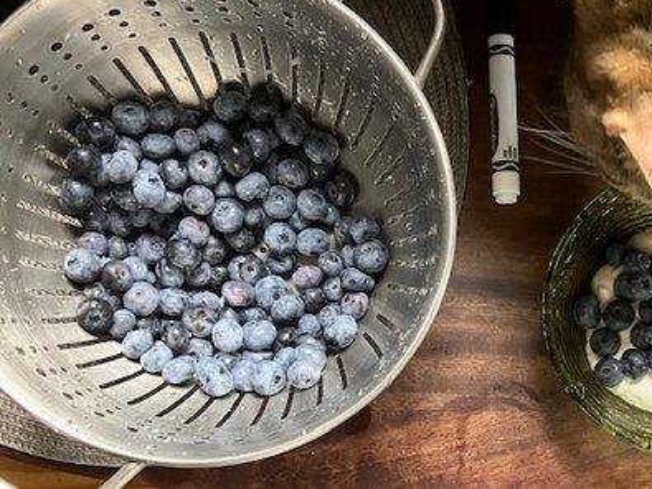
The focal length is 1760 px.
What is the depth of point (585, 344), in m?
1.049
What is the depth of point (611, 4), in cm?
93.3
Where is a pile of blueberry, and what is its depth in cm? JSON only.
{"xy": [218, 240], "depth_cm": 99.9}
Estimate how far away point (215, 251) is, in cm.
99.5
